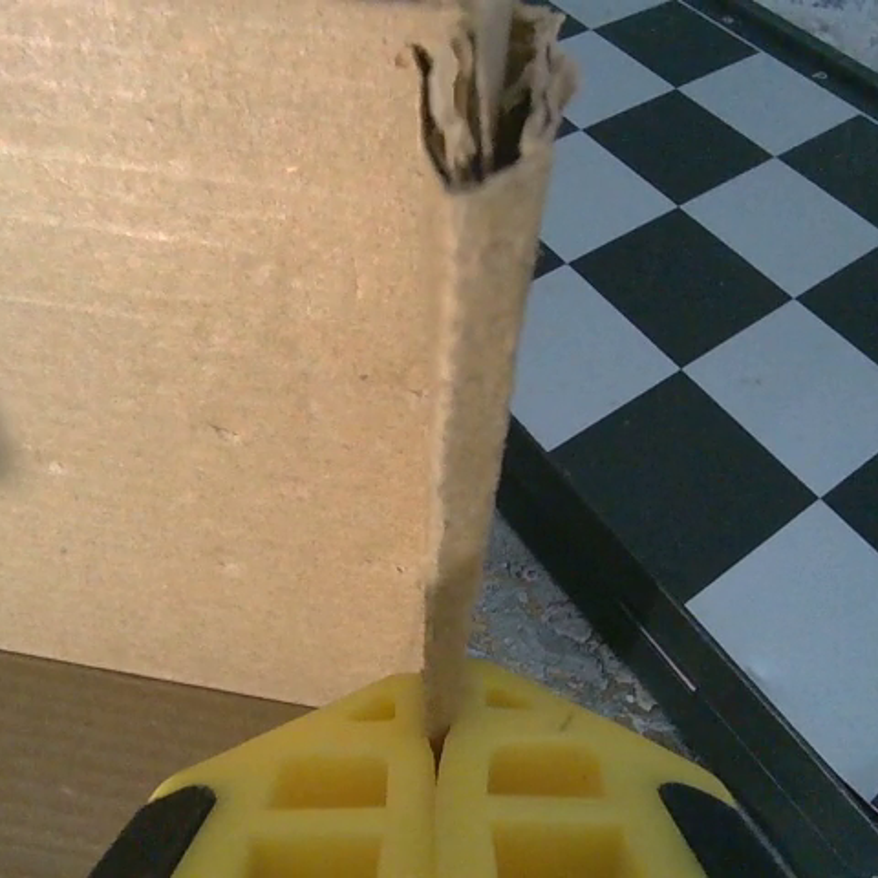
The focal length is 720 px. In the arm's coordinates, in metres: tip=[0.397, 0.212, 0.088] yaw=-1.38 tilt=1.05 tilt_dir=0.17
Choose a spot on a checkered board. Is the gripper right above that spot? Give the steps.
Checkered board: pixel (763, 355)
Going straight down, the gripper lands at: (434, 710)
Offset right in the image ≈ 0.077 m
Offset up in the image ≈ 0.085 m
Image right, in the arm's axes = (cos(yaw), sin(yaw)) = (cos(-1.38), sin(-1.38)) = (0.190, -0.982)
Image up, in the arm's axes = (-sin(yaw), cos(yaw)) = (0.982, 0.190)
Move = offset right × image right + offset up × image up = 0.077 × (0.190, -0.982) + 0.085 × (0.982, 0.190) = (0.098, -0.059) m
Goal = tip + move = (0.397, 0.212) + (0.098, -0.059) = (0.495, 0.153) m
Length of the move = √(0.098² + (-0.059)²) = 0.114 m
Lined up (within 0.02 m)? 0.114 ≥ 0.02, so no
